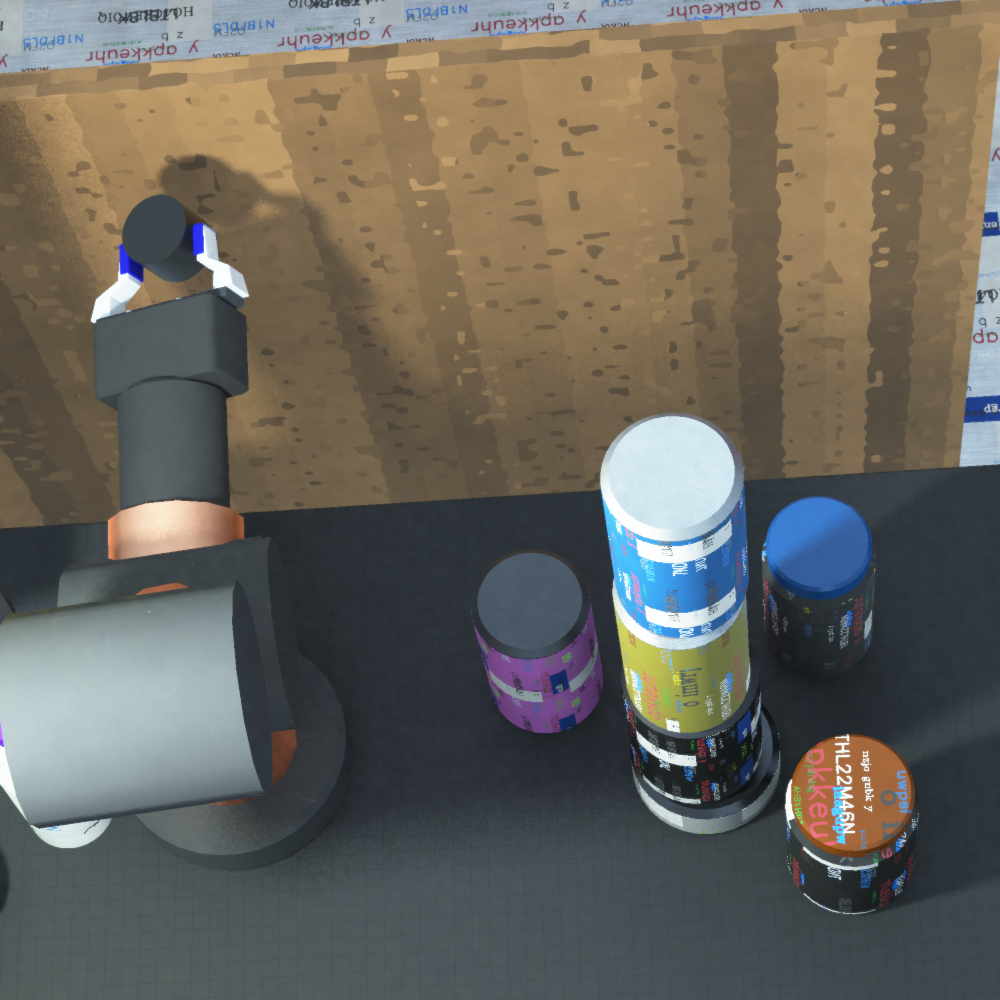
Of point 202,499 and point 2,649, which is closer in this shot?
point 2,649

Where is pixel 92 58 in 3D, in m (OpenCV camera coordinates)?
(-0.372, -0.403, 2.698)

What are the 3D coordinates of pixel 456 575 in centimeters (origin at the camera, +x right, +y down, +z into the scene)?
(-2.6, 4.5, 177.4)

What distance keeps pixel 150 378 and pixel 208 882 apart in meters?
0.293

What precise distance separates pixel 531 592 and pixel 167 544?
0.208m

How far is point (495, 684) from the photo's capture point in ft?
5.526

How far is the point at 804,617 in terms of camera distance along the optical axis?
1641mm

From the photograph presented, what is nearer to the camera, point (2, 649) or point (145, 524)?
point (2, 649)

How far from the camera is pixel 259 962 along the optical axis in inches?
66.18

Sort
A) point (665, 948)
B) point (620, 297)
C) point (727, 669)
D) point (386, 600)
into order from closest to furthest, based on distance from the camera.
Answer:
1. point (727, 669)
2. point (665, 948)
3. point (386, 600)
4. point (620, 297)

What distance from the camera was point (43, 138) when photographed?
1.804 metres

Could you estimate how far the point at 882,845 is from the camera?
156.7 centimetres

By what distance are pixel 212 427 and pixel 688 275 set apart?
0.412 meters

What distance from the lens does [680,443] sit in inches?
53.65

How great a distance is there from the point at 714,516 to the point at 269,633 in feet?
0.948

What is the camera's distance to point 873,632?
1.732 m

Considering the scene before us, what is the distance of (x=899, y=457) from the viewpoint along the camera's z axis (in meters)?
2.227
